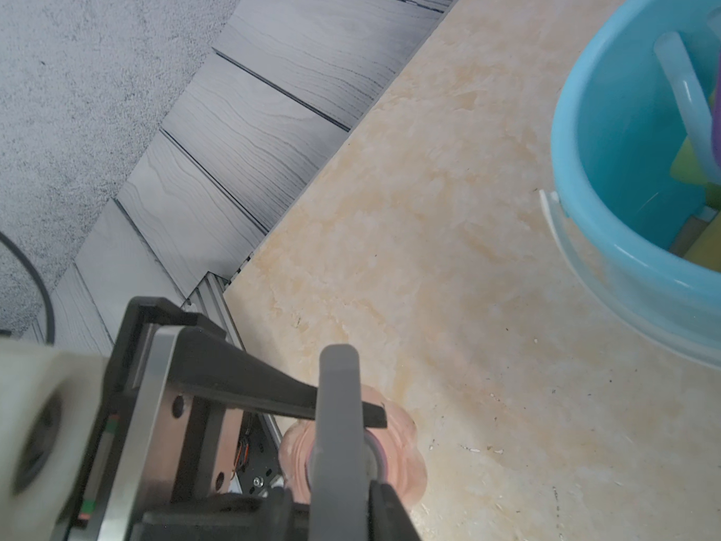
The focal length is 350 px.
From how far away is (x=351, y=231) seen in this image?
529mm

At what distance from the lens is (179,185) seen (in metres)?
0.637

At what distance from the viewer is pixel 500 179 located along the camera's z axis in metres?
0.433

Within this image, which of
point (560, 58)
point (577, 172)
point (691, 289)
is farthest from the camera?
point (560, 58)

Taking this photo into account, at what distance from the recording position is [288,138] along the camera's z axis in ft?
2.108

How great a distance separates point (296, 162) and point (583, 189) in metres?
0.549

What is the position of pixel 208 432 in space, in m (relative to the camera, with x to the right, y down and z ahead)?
(-0.057, 0.057, 0.125)

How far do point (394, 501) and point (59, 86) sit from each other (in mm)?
771

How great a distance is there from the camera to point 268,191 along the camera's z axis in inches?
26.71

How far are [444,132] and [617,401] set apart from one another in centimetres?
35.3

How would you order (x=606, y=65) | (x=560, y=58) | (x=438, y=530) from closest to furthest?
(x=606, y=65) < (x=438, y=530) < (x=560, y=58)

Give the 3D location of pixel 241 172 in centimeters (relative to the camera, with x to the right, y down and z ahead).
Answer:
(-22.5, -16.9, 64.7)

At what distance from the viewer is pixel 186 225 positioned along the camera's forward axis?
2.202 ft

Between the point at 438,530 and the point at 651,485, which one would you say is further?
the point at 438,530

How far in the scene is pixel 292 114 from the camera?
0.622 meters

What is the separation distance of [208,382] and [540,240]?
1.193 ft

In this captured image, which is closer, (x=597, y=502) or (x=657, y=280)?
(x=657, y=280)

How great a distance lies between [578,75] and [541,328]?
0.208 meters

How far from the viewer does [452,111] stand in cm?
50.8

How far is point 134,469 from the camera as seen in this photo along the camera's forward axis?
0.098 m

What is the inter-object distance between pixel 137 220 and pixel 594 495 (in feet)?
2.605

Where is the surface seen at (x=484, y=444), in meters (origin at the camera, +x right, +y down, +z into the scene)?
(0.116, 0.155, 0.340)
